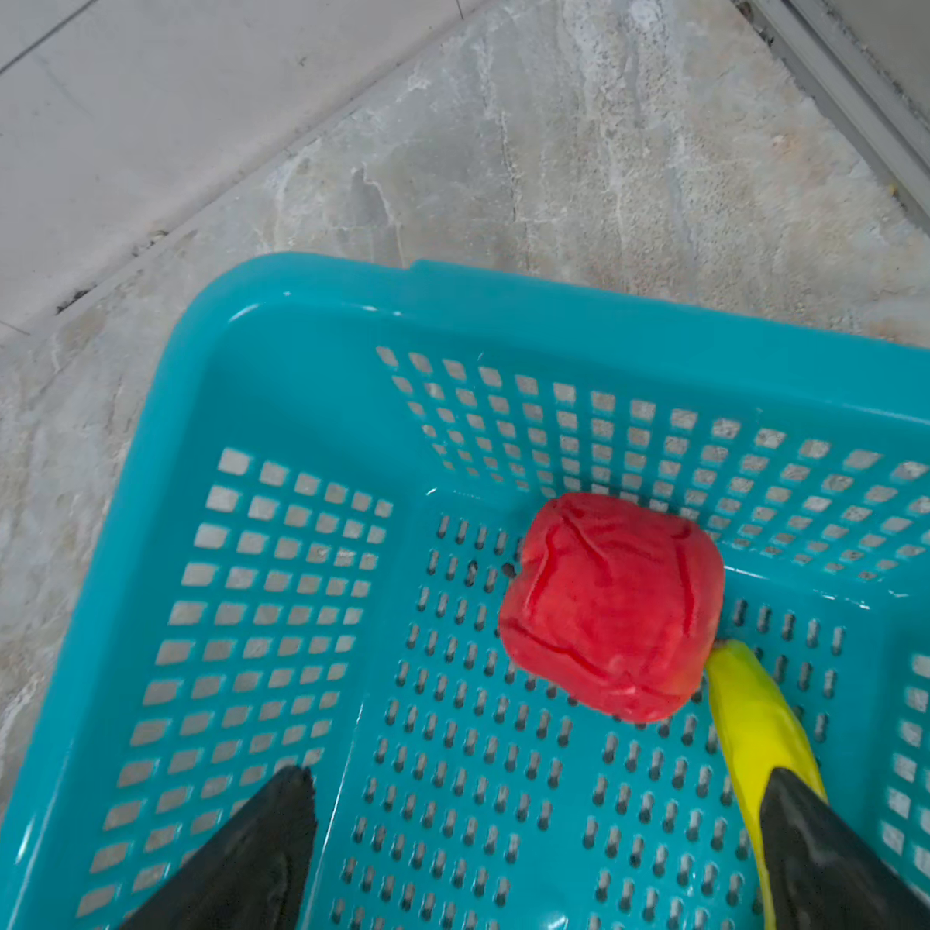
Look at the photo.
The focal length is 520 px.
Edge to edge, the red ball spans 6.1 cm.
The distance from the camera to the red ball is 14.7 cm.
